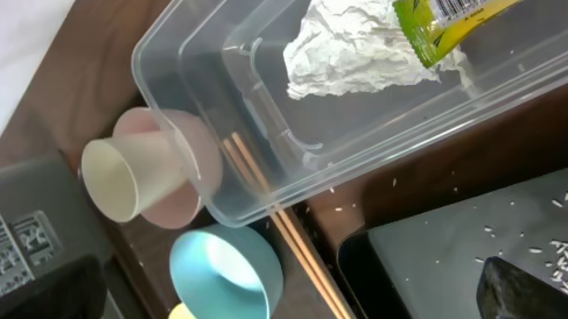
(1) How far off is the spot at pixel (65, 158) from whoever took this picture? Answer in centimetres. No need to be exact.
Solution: 54 centimetres
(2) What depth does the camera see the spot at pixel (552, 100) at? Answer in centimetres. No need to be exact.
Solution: 22 centimetres
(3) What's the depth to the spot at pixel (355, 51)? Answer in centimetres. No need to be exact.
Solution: 25 centimetres
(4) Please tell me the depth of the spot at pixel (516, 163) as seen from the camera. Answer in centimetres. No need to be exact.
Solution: 24 centimetres
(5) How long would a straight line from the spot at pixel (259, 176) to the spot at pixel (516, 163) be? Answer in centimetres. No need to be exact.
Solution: 20 centimetres
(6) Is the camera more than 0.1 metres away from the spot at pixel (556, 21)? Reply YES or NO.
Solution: YES
